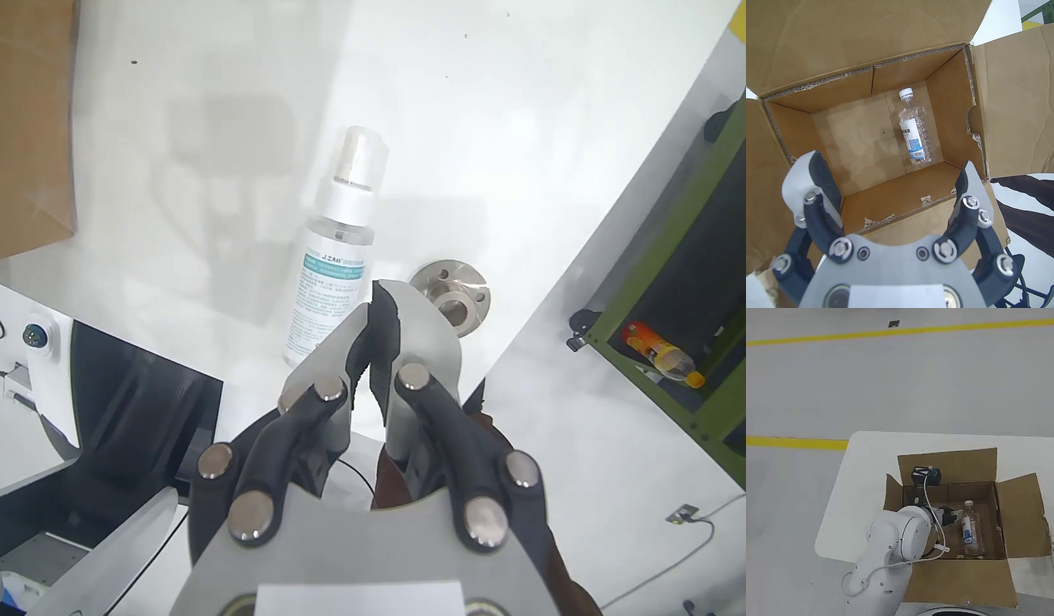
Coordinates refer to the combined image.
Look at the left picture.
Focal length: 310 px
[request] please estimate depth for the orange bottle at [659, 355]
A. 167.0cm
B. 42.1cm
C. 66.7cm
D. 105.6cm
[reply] C
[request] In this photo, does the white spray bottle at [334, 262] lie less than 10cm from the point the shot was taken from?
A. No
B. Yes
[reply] A
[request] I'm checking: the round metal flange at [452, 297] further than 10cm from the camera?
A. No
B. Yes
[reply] B
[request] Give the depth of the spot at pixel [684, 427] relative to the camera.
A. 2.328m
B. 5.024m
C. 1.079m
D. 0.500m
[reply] D
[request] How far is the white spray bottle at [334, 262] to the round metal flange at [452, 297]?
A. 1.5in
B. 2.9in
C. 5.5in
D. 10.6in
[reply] B
